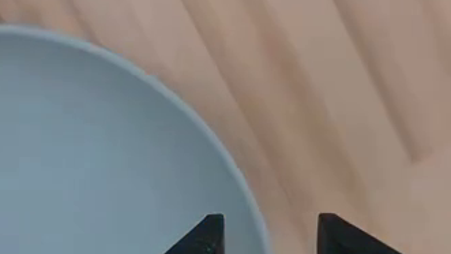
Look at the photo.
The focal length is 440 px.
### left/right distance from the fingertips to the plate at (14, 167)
left: 9.9 cm

